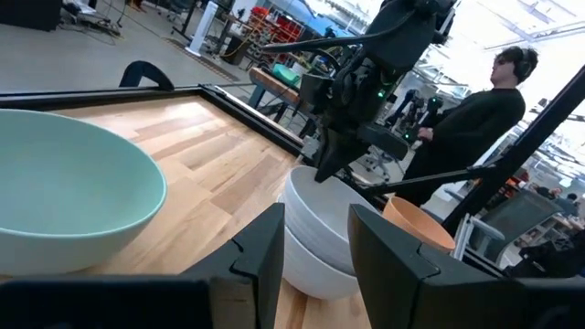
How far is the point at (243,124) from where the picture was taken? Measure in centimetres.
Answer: The camera is 76.1 cm from the point at (243,124).
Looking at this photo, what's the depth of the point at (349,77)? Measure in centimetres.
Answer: Close to 34.1 cm.
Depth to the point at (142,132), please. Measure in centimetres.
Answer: I'd estimate 46.4 cm.
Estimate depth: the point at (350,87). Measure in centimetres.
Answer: That's 34.2 cm.
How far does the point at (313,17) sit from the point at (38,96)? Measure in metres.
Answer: About 5.041 m, straight-line.
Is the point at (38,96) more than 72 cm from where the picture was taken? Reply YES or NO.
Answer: NO
